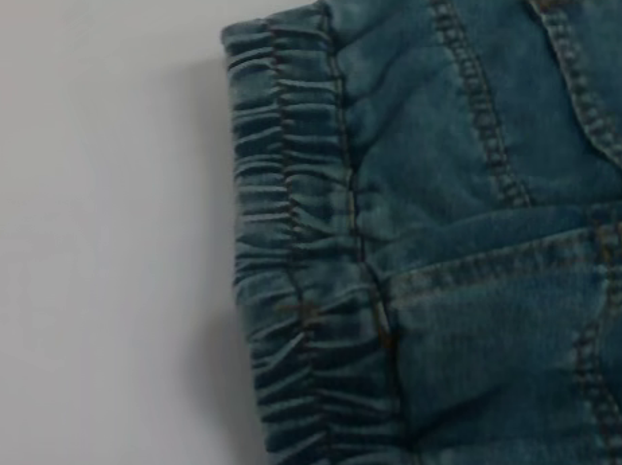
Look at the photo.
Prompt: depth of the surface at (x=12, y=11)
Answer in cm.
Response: 35.0 centimeters

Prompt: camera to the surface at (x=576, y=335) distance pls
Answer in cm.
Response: 26.7 centimeters

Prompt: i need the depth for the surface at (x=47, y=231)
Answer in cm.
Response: 29.8 centimeters

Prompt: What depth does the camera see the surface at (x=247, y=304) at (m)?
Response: 0.271 meters

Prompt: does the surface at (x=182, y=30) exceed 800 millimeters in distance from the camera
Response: No

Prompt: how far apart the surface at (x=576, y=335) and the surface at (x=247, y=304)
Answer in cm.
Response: 10.8 centimeters

